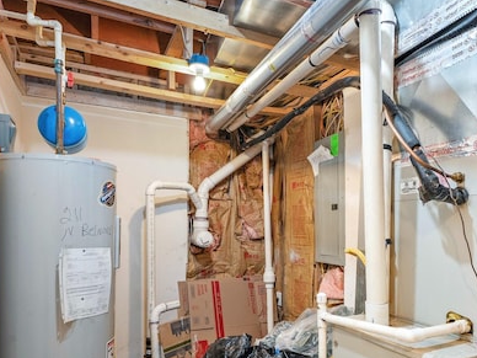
Operator: Width of the black pipe at (421, 171) greater than 0.36ft?
Robot: Nope
Operator: What's the end-to-end length of the small electrical box at (330, 203)?
Robot: About 2.4ft, I think.
Operator: How far is the black pipe at (421, 171) from where the picture was taken?
Robot: Roughly 4.4ft.
Operator: Say which is nearer to the lens: the drain pipe at (153, 292) or the small electrical box at (330, 203).
Robot: Should be the small electrical box.
